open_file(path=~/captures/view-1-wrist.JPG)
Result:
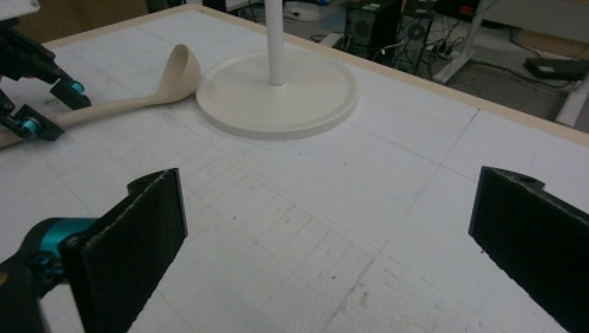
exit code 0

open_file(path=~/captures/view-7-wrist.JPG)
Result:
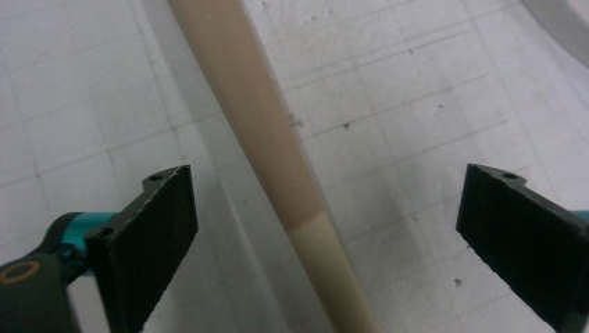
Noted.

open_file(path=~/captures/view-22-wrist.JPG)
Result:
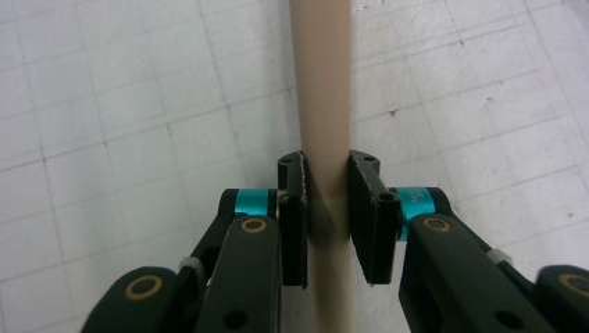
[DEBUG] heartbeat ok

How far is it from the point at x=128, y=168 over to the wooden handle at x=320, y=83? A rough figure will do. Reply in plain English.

Straight-line distance, the point at x=128, y=168 to the wooden handle at x=320, y=83: 78mm.

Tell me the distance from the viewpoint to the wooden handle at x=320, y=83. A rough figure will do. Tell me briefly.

The wooden handle at x=320, y=83 sits 86mm from the camera.

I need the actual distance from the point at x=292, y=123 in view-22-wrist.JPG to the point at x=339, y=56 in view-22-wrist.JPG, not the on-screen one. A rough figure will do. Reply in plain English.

Straight-line distance, the point at x=292, y=123 in view-22-wrist.JPG to the point at x=339, y=56 in view-22-wrist.JPG: 35mm.

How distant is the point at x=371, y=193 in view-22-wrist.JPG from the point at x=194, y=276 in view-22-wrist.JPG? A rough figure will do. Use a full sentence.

The distance from the point at x=194, y=276 in view-22-wrist.JPG to the point at x=371, y=193 in view-22-wrist.JPG is 43mm.

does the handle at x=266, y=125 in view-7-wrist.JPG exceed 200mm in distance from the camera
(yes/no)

No.

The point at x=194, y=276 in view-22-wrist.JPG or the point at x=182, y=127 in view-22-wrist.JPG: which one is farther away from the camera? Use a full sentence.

As for the point at x=194, y=276 in view-22-wrist.JPG and the point at x=182, y=127 in view-22-wrist.JPG, the farther away is the point at x=182, y=127 in view-22-wrist.JPG.

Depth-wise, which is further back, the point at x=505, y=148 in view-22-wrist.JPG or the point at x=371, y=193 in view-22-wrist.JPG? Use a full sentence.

Out of the point at x=505, y=148 in view-22-wrist.JPG and the point at x=371, y=193 in view-22-wrist.JPG, the one further from the camera is the point at x=505, y=148 in view-22-wrist.JPG.

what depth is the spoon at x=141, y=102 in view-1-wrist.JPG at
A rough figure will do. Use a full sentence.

The z-distance from the camera to the spoon at x=141, y=102 in view-1-wrist.JPG is 367mm.

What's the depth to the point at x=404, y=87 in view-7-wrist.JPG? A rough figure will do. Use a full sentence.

The image puts the point at x=404, y=87 in view-7-wrist.JPG at a depth of 117mm.

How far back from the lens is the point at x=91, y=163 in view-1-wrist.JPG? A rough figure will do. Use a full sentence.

From the lens, the point at x=91, y=163 in view-1-wrist.JPG is about 302mm away.

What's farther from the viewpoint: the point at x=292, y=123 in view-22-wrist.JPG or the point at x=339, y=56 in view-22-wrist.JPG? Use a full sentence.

Comparing the point at x=339, y=56 in view-22-wrist.JPG and the point at x=292, y=123 in view-22-wrist.JPG, the more distant object is the point at x=292, y=123 in view-22-wrist.JPG.

